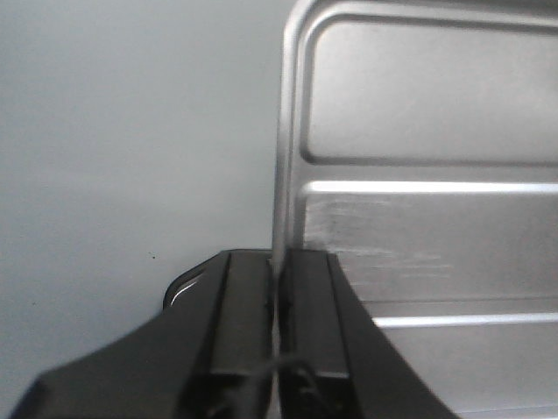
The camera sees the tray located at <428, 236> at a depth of 14.6 cm.
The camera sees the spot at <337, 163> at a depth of 13.0 cm.
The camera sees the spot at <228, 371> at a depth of 7.3 cm.
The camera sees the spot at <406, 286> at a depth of 14.7 cm.
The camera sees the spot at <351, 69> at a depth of 12.2 cm.
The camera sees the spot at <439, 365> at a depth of 15.2 cm.
